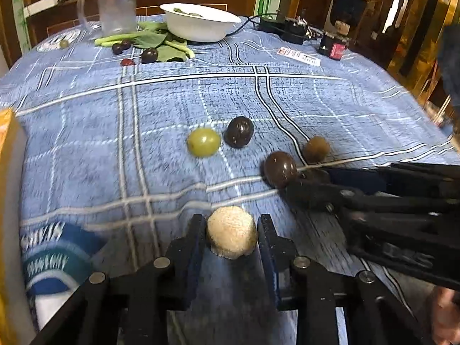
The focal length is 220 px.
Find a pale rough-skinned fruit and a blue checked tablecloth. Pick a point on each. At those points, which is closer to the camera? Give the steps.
Pale rough-skinned fruit: pixel (231, 231), depth ≈ 11.1 cm
Blue checked tablecloth: pixel (161, 109), depth ≈ 21.1 cm
Comparison: 11.1 < 21.1
Closer to the camera: pale rough-skinned fruit
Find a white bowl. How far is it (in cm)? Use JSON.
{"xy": [197, 21], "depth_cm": 29.2}
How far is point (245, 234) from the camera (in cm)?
11.1
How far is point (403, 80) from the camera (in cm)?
161.8
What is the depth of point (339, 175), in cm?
15.4
